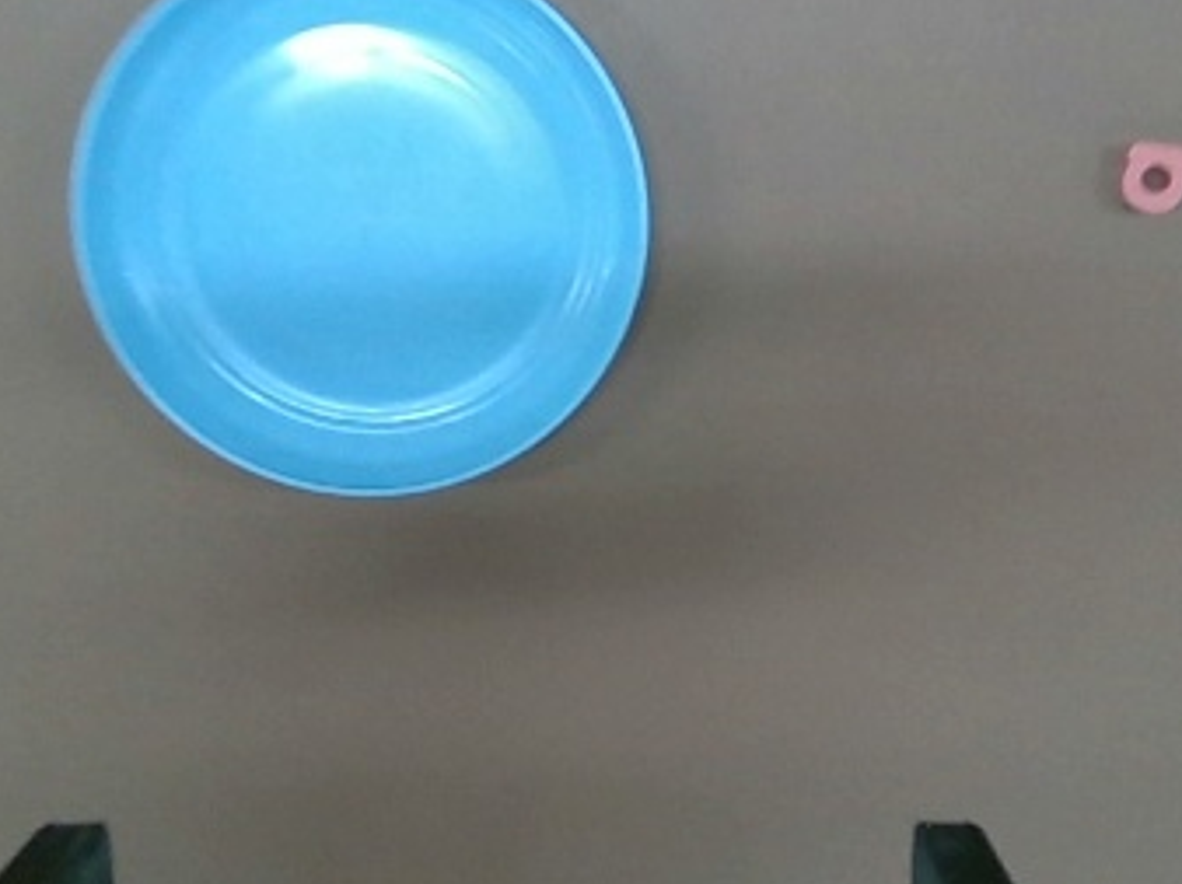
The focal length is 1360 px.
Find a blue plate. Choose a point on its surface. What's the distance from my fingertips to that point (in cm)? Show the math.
Where the fingertips would meet: pixel (516, 852), depth ≈ 16.4 cm
Blue plate: pixel (361, 211), depth ≈ 48.5 cm
Forward = object depth - fingertip depth = 48.5 - 16.4 = 32.1 cm
Right of the fingertips ≈ -7.5 cm
Down from the fingertips ≈ -10.8 cm
Straight-line distance = √(forward² + right² + down²) = √(32.1² + (-7.5)² + (-10.8)²) = 34.7 cm
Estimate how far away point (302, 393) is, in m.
0.495
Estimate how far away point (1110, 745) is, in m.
0.548
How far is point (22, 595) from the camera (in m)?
0.515
